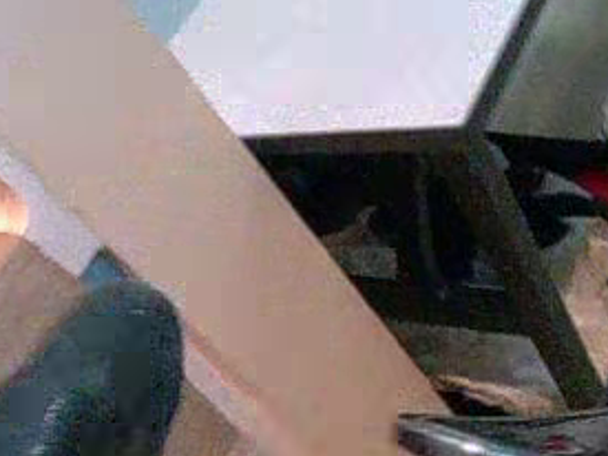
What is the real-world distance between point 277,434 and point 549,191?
21.97 inches

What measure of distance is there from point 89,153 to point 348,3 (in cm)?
19.9

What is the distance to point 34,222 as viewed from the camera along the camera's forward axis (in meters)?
0.380

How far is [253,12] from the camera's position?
583 mm

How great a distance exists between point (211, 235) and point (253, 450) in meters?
0.132

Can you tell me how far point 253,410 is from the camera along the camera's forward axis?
50.0 centimetres

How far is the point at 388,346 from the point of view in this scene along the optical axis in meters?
0.575

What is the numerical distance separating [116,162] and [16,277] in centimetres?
7.0

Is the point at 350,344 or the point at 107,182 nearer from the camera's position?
the point at 107,182

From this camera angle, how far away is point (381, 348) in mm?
569

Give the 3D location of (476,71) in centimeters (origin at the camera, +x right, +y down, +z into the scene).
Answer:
(8.1, -7.2, 42.2)

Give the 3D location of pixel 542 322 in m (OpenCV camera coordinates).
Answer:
(0.150, 0.059, 0.554)

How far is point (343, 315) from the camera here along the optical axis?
0.539 m

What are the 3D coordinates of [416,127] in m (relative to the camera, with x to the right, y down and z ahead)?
(0.053, -0.046, 0.421)

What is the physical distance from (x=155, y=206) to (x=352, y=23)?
163 mm

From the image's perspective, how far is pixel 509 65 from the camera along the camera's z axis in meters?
0.425

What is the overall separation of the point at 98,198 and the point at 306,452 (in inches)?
8.61

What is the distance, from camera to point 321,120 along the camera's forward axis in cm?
46.2

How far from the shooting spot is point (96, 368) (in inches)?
3.16
